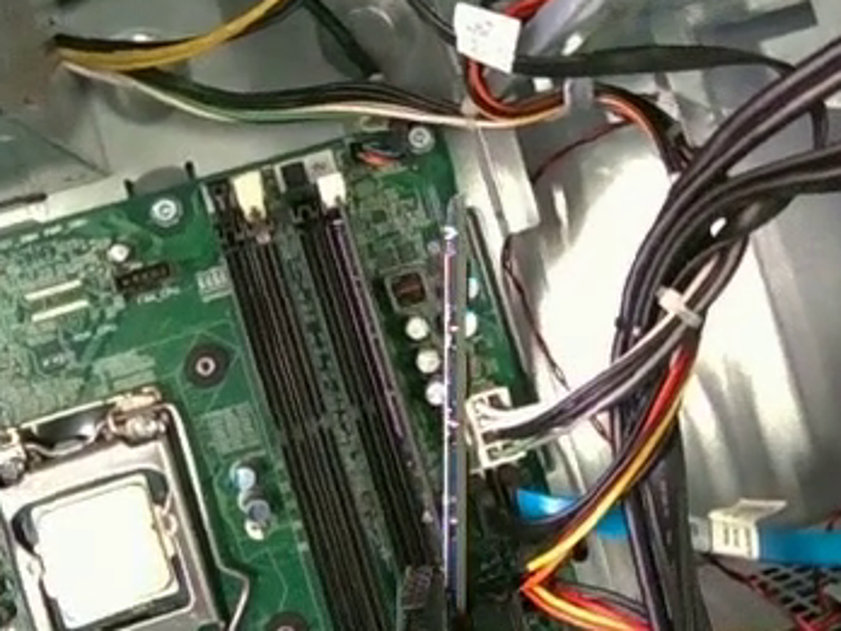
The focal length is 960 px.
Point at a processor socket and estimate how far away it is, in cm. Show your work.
Location: (100, 504)
Edges: (17, 568), (202, 514)
Size in the image = sqrt((202 - 17)**2 + (568 - 514)**2) = 193 px
Physical size ~ 4.8 cm
Distance = focal length * physical size / size in the image = 960 * 4.8 / 193 = 23.9 cm
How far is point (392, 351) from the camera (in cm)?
26.0
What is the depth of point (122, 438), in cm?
25.3
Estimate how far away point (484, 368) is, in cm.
26.5
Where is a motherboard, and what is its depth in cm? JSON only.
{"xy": [25, 484], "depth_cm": 24.8}
